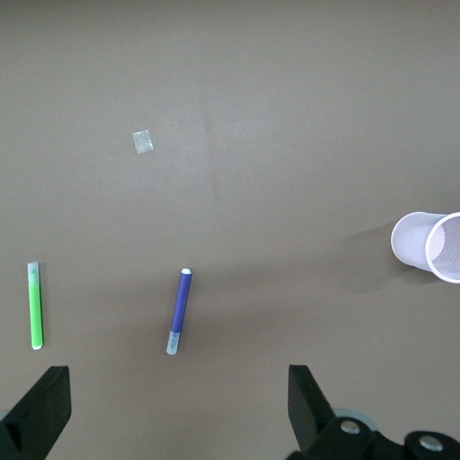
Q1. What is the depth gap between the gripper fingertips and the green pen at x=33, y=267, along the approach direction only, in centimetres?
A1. Roughly 36.8 centimetres

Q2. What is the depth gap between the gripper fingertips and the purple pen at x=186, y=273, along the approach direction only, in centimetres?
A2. Roughly 37.0 centimetres

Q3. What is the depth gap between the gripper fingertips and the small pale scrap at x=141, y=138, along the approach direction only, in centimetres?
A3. Roughly 37.0 centimetres

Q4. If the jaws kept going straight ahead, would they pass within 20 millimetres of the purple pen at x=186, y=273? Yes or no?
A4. No

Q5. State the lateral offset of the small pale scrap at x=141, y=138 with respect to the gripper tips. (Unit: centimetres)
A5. Left: 7.7 centimetres

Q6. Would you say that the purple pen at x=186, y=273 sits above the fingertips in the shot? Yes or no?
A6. Yes

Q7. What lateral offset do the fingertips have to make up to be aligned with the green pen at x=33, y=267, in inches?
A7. Left: 9.3 inches

